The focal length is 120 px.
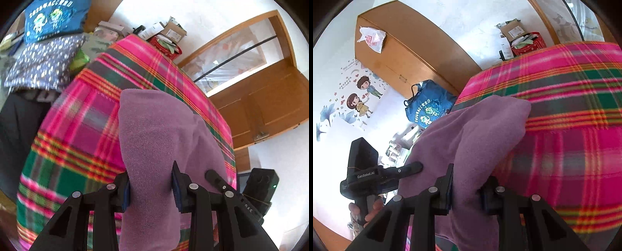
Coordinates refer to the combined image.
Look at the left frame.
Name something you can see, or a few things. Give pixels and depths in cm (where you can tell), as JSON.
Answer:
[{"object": "wooden door", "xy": [267, 108]}, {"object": "purple fleece garment", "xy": [154, 139], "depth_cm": 10.6}, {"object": "blue printed bag", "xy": [56, 19]}, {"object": "star-patterned cushion", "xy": [43, 64]}]

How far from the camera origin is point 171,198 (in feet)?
0.317

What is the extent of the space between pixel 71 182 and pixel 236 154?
60.35 inches

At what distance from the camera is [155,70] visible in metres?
0.308

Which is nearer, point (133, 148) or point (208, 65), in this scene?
point (133, 148)

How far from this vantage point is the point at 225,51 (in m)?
1.067

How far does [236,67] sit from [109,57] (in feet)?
5.838

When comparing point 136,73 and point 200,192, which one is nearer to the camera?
point 200,192

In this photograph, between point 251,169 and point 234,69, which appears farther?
point 234,69

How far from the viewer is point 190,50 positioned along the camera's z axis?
0.997 meters

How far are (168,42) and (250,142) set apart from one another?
1207mm

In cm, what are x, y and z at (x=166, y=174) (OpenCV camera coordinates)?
(1.1, 3.6, 9.8)

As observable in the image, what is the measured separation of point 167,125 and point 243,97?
161.8 centimetres

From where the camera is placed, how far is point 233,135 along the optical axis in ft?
3.598

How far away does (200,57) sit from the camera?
125.3cm

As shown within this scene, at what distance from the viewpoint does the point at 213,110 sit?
0.531m

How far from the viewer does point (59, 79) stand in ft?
0.596

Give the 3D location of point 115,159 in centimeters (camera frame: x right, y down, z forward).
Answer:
(-5.6, 3.9, 16.4)
